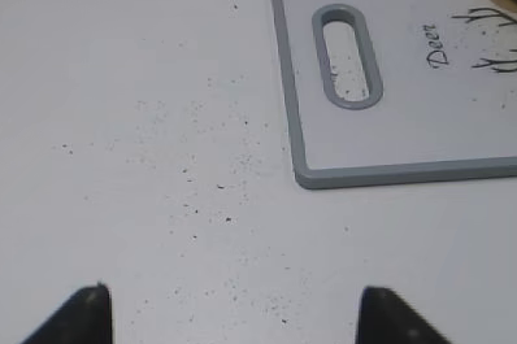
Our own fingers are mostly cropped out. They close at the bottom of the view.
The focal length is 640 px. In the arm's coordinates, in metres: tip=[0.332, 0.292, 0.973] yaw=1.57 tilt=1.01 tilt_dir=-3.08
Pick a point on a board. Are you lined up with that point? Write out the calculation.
Board: pixel (425, 166)
Where the gripper would land if lowered vertically: below the image
Offset right in the image ≈ 0.102 m
Offset up in the image ≈ 0.183 m
Image right, in the arm's axes = (cos(yaw), sin(yaw)) = (cos(1.57), sin(1.57)) = (0.001, 1.000)
Image up, in the arm's axes = (-sin(yaw), cos(yaw)) = (-1.000, 0.001)
Move = offset right × image right + offset up × image up = 0.102 × (0.001, 1.000) + 0.183 × (-1.000, 0.001) = (-0.183, 0.102) m
Target = tip + move = (0.332, 0.292) + (-0.183, 0.102) = (0.149, 0.394) m
Length of the move = √((-0.183)² + 0.102²) = 0.210 m
Lined up (within 0.02 m)? 0.210 ≥ 0.02, so no
